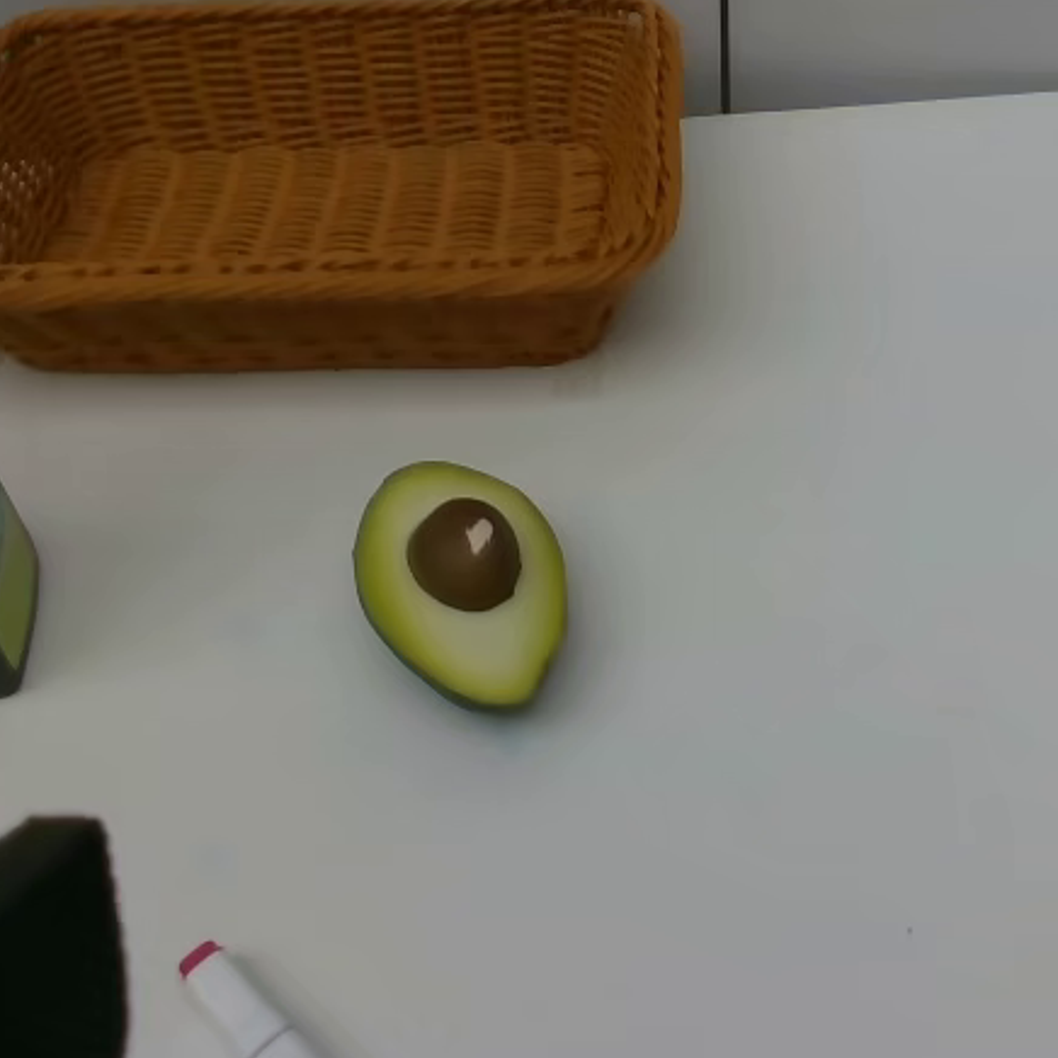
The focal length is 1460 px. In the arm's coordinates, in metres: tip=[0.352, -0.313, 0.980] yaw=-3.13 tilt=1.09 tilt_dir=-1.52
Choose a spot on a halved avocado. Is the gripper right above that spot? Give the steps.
Halved avocado: pixel (462, 569)
Spot straight below the gripper: below the picture
Gap right in the picture ≈ -0.072 m
Gap up in the picture ≈ 0.216 m
Picture right, in the arm's axes = (cos(yaw), sin(yaw)) = (cos(-3.13), sin(-3.13)) = (-1.000, -0.012)
Picture up, in the arm's axes = (-sin(yaw), cos(yaw)) = (0.012, -1.000)
Move = gap right × picture right + gap up × picture up = -0.072 × (-1.000, -0.012) + 0.216 × (0.012, -1.000) = (0.075, -0.215) m
Target = tip + move = (0.352, -0.313) + (0.075, -0.215) = (0.427, -0.528) m
Distance to move = √(0.075² + (-0.215)²) = 0.228 m
Lined up (within 0.02 m)? 0.228 ≥ 0.02, so no
